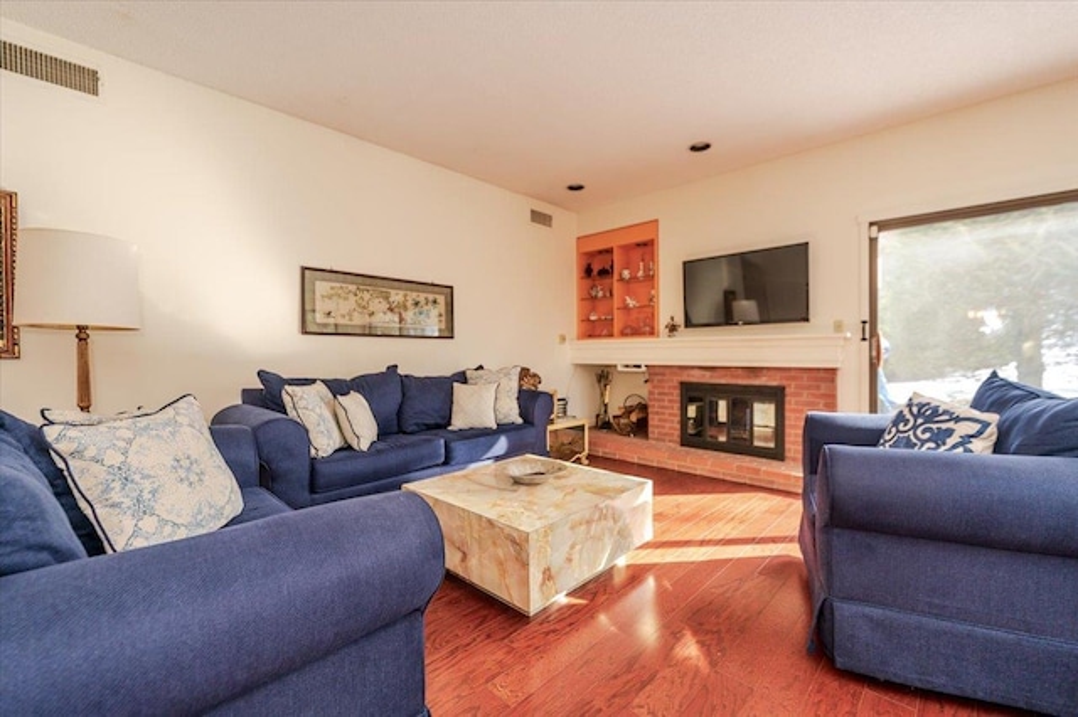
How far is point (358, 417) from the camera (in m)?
2.840
